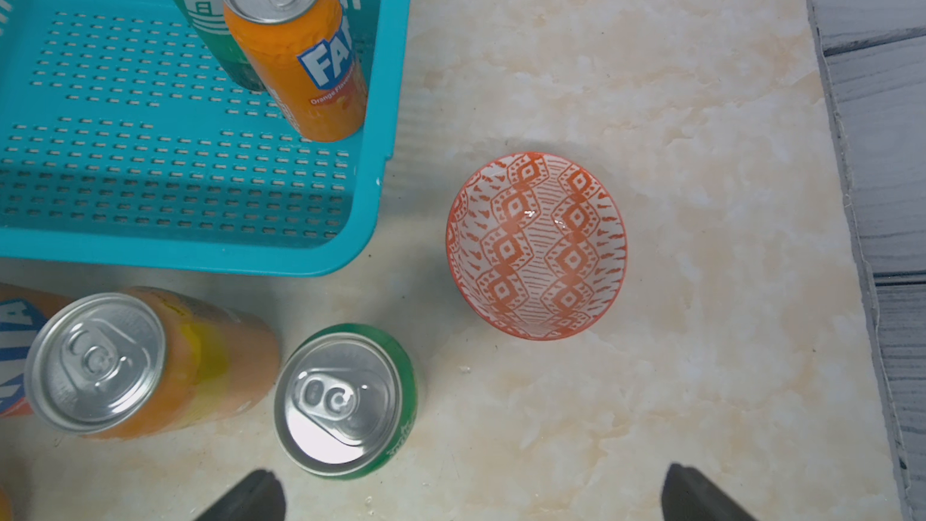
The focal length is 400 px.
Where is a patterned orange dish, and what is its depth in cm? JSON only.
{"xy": [537, 232], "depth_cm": 29.9}
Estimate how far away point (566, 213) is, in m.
0.291
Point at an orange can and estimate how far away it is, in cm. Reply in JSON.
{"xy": [286, 18], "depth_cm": 20.7}
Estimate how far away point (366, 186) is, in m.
0.201
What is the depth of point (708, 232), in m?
0.321
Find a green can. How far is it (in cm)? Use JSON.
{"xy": [345, 384], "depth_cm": 17.3}
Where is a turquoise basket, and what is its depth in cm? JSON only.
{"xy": [91, 147], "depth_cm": 30.3}
